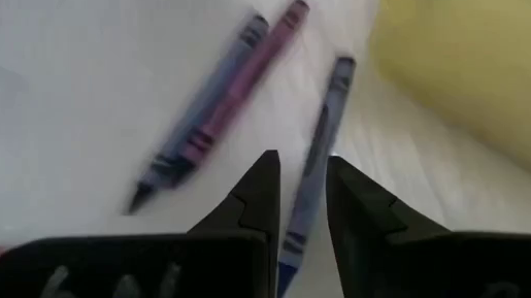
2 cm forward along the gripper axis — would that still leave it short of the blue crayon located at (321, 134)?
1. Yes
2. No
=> 1
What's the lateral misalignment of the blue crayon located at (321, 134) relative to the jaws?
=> Right: 1.1 cm
